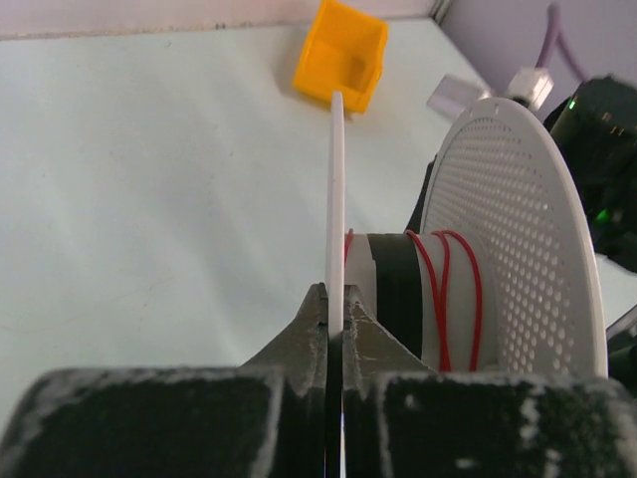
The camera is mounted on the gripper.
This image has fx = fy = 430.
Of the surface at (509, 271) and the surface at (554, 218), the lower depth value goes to the surface at (554, 218).
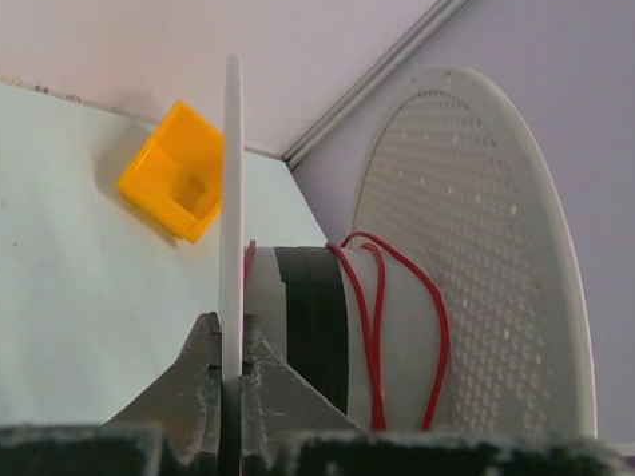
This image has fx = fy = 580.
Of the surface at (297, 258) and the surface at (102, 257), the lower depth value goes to the surface at (297, 258).
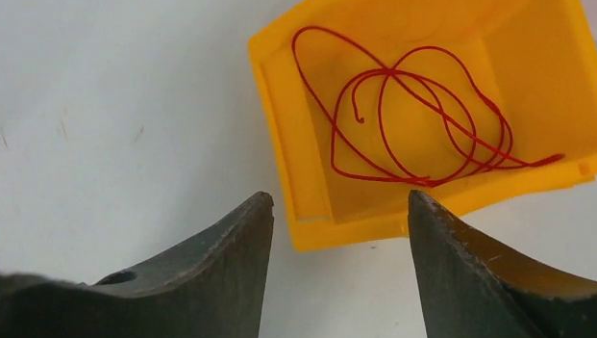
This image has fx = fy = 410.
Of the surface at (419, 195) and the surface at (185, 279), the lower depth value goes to the surface at (185, 279).
